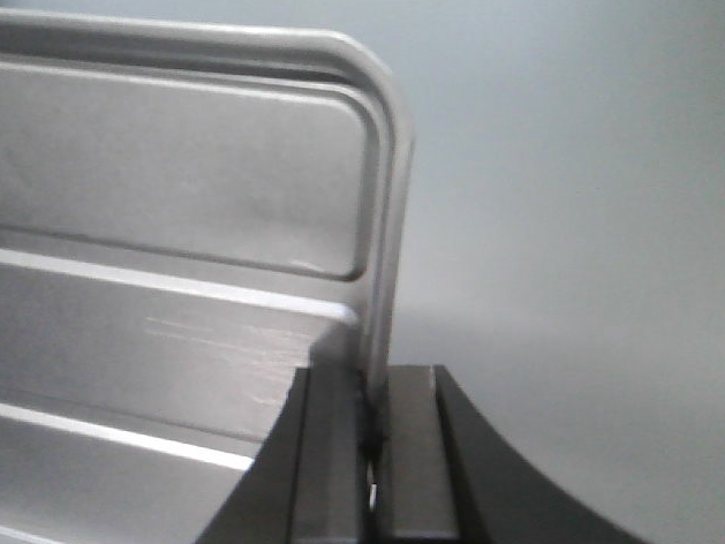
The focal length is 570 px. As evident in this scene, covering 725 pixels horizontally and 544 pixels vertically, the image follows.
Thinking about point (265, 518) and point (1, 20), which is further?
point (1, 20)

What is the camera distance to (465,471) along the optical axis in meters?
0.079

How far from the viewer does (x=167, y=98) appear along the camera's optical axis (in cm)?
11.1

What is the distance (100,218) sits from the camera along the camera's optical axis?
12.3 cm

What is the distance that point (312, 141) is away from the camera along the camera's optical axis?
0.353 feet

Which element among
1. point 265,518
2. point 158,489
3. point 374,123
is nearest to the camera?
point 265,518

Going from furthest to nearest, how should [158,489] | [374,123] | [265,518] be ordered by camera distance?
[158,489], [374,123], [265,518]

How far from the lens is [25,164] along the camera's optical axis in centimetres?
12.3

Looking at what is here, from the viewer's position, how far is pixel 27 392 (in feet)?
0.490

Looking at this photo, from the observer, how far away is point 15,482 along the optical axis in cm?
16.5

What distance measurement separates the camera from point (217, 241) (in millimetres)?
120

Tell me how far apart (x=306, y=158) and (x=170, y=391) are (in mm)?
68

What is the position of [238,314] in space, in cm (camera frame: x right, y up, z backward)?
(-2.8, -0.9, -12.6)

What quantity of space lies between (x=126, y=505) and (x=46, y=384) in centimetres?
4.0

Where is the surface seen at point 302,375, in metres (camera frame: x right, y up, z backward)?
(-0.012, -0.020, -0.112)

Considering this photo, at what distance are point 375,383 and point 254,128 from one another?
2.18 inches

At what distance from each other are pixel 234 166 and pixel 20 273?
0.062 meters

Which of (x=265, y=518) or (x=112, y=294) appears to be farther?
(x=112, y=294)

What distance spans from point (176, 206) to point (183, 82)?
0.025 metres

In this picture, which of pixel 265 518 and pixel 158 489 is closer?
pixel 265 518

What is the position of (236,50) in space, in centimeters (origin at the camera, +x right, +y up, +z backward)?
(-2.3, 4.0, -10.2)

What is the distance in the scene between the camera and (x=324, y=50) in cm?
9.7
